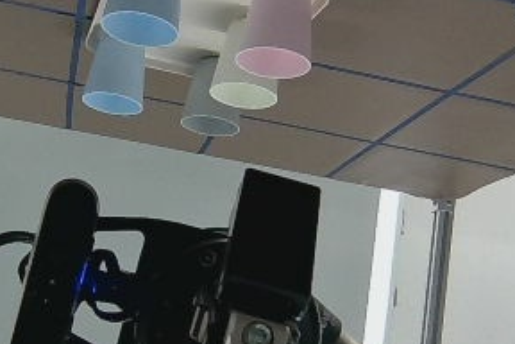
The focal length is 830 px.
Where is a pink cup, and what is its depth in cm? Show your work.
Position in the image: (279, 33)
Edge pixels: (246, 26), (309, 28)
Apparent size = √((309 - 246)² + (28 - 26)²) = 63 px
True size ≈ 6.2 cm
Depth = focal length · true size / apparent size = 830 · 6.2 / 63 = 81.7 cm
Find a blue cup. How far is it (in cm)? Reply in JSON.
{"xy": [143, 6], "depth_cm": 78.0}
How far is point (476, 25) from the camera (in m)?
0.881
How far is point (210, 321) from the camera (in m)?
0.265
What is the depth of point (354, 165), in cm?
143.6
